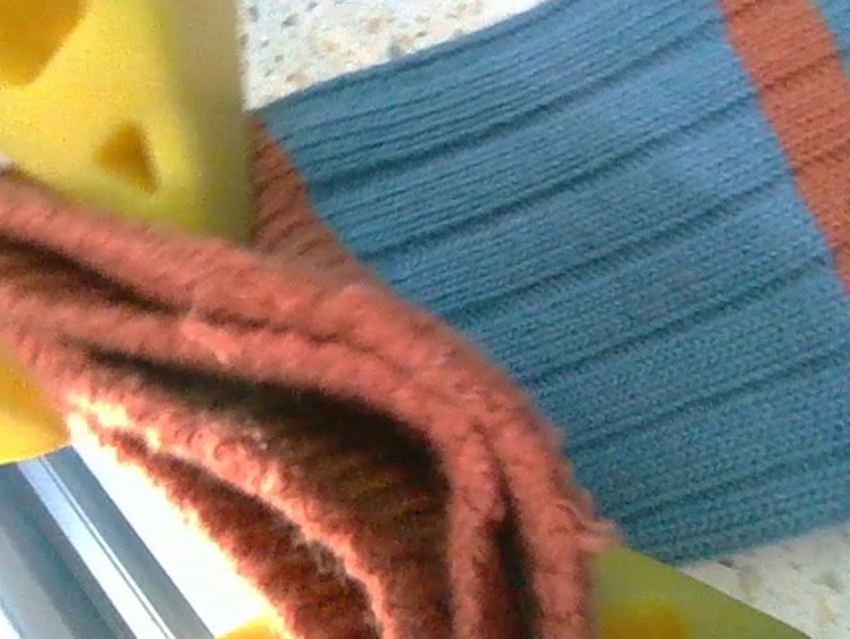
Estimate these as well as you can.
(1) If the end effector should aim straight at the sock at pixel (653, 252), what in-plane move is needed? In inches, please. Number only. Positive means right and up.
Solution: [0.7, 1.3]
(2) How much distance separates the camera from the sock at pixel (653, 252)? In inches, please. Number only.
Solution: 3.8
